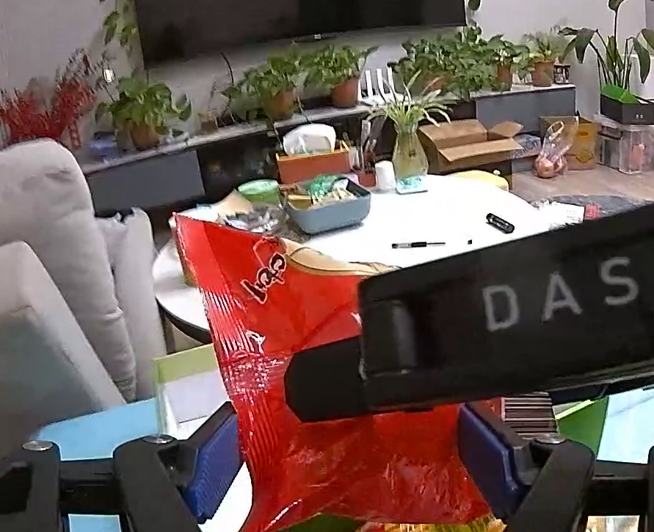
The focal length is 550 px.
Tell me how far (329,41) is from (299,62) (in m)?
0.229

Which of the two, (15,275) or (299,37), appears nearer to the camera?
(15,275)

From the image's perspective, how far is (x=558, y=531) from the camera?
0.067m

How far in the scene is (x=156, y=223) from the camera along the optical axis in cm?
231.6

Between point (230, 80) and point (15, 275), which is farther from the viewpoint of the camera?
point (230, 80)

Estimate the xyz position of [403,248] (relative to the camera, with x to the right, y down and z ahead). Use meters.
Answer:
(0.135, -0.031, 0.969)

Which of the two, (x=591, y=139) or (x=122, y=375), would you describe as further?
(x=591, y=139)

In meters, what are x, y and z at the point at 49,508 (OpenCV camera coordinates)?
(-0.045, 0.038, 0.074)

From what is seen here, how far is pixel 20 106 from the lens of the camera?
2.048 meters

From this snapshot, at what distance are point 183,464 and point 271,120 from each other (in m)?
2.409

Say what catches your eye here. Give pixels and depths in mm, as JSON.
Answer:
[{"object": "red snack bag", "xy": [277, 353], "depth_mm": 149}]

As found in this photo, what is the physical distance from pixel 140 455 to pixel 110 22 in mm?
2503

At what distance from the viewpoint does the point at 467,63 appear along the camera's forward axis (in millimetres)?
2574

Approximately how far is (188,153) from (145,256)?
1461mm

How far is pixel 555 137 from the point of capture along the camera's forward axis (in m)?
2.541

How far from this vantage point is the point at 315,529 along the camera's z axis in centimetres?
25.9

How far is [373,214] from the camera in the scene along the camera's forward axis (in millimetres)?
1151

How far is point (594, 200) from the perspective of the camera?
1311 mm
